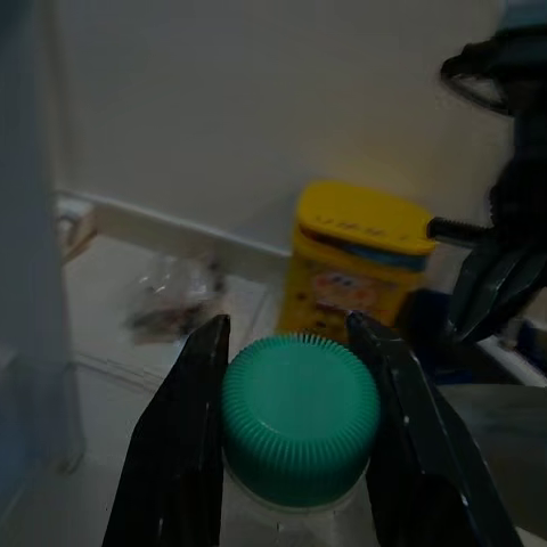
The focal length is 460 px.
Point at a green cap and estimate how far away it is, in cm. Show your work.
Position in the image: (299, 421)
Opposite edges: (300, 335), (300, 511)
Span in pixels = 511 − 335 = 176 px
Real span ≈ 3.0 cm
Distance from the camera = focal length × real span ÷ span in pixels = 460 × 3.0 ÷ 176 = 7.8 cm
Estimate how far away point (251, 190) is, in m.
0.933
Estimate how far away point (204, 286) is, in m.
0.843
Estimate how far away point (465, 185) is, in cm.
85.0
